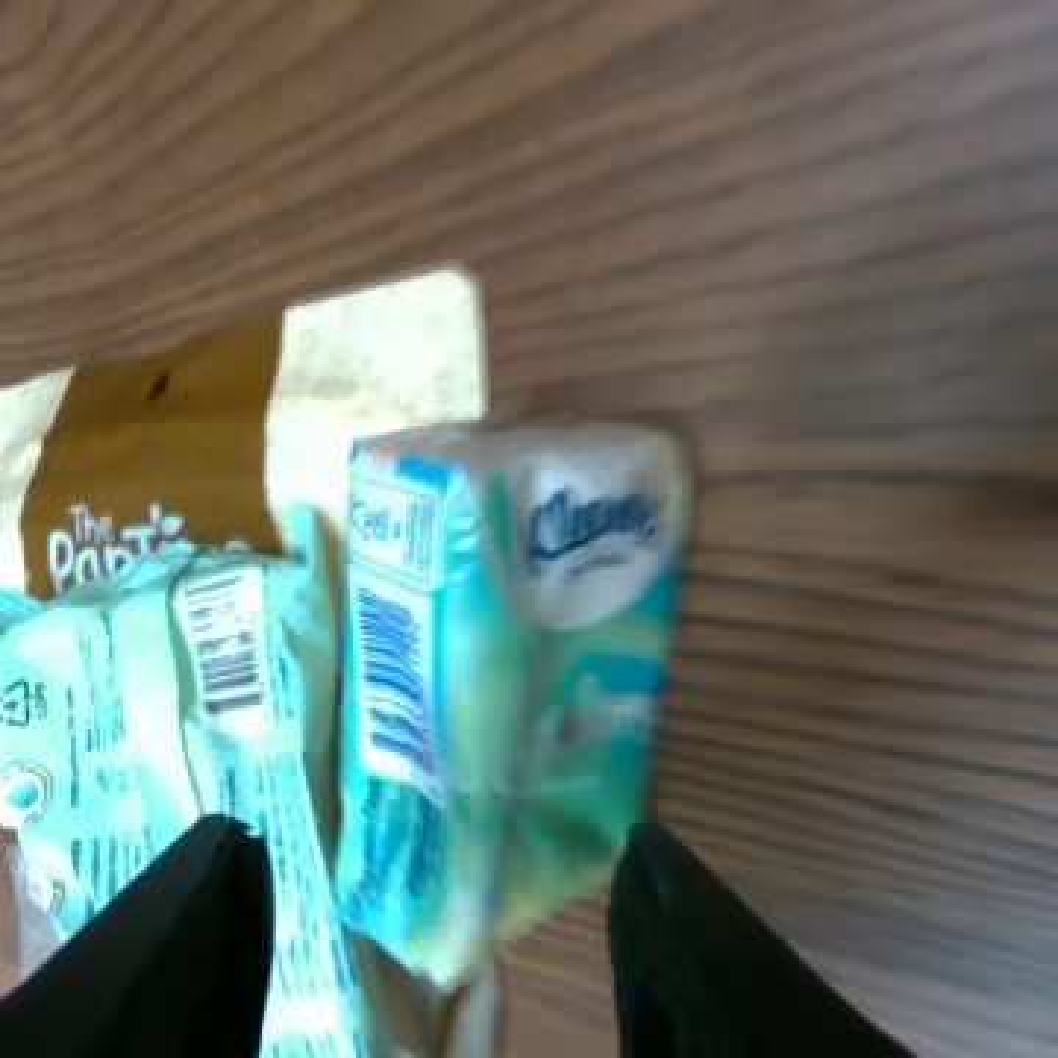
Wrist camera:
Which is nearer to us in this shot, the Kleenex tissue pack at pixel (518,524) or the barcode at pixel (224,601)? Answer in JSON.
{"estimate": "Kleenex tissue pack"}
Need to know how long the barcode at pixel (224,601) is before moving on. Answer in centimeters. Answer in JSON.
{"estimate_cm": 2.4}
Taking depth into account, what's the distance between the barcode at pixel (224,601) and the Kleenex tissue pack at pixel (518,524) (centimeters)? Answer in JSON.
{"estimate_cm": 7.6}
